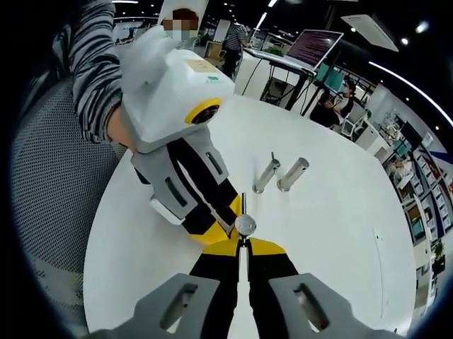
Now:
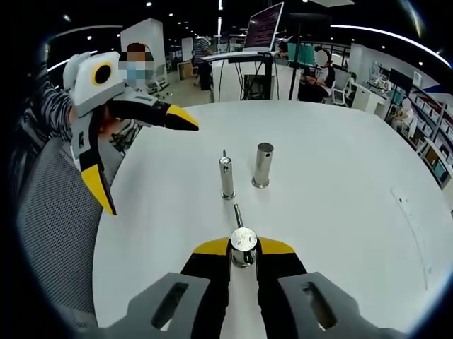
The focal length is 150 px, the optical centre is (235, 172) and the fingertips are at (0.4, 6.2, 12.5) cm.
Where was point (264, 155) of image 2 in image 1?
[301, 168]
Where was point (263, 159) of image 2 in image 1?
[298, 170]
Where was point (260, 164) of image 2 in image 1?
[293, 172]
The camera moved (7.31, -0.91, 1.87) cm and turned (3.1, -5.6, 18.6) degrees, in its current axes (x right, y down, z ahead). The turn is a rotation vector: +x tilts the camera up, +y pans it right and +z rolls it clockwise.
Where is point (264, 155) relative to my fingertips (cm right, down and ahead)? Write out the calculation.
Match in image 1: (301, 168)
Lens distortion: too large to triangulate
Depth: about 17.4 cm
Right of the camera = (x - centre x) * depth / focal length = (264 - 235) * 17.4 / 150 = 3.4 cm
Down from the camera = (y - centre y) * depth / focal length = (155 - 172) * 17.4 / 150 = -2.0 cm
From the fingertips = (right, down, depth) - fingertips = (3.4, -2.0, 17.4) - (0.4, 6.2, 12.5) = (3.0, -8.2, 4.9) cm
Between the fingers? no
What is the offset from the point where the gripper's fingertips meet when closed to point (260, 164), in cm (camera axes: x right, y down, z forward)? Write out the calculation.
Match in image 1: (293, 172)
Lens distortion: too large to triangulate
Depth: about 18.5 cm
Right of the camera = (x - centre x) * depth / focal length = (260 - 235) * 18.5 / 150 = 3.1 cm
Down from the camera = (y - centre y) * depth / focal length = (164 - 172) * 18.5 / 150 = -1.0 cm
From the fingertips = (right, down, depth) - fingertips = (3.1, -1.0, 18.5) - (0.4, 6.2, 12.5) = (2.7, -7.2, 6.0) cm
Between the fingers? no
